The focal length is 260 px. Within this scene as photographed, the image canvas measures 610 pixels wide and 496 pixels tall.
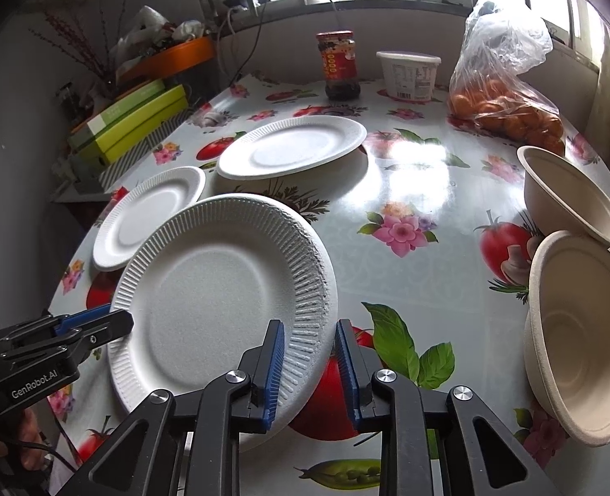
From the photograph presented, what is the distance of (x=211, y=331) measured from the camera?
13.9 cm

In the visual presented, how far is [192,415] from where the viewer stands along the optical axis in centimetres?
6.1

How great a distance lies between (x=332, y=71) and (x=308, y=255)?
0.387m

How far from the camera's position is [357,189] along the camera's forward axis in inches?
8.66

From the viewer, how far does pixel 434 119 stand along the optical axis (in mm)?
310

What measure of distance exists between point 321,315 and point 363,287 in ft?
0.153

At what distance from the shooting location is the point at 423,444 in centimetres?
4.4

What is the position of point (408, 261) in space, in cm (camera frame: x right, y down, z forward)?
(7.0, 0.9, 16.1)

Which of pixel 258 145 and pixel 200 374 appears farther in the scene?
pixel 258 145

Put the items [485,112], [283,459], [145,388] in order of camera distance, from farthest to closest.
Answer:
[485,112] > [145,388] > [283,459]

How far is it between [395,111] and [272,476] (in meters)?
0.439

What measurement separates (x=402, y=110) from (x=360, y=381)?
1.307 ft

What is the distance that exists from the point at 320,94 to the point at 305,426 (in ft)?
1.777

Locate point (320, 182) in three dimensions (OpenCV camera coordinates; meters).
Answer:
(0.015, -0.062, 0.236)

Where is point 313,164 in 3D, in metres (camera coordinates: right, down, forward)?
(0.007, -0.073, 0.216)

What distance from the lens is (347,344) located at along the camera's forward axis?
0.316 ft

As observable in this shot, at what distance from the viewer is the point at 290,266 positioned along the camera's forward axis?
145mm

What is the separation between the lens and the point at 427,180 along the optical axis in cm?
21.4

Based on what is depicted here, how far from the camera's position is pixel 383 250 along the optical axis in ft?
0.562

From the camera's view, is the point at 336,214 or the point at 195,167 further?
the point at 195,167

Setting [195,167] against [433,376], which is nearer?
[433,376]

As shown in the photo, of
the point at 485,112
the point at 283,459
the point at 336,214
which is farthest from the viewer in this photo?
the point at 485,112

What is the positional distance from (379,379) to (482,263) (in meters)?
0.129
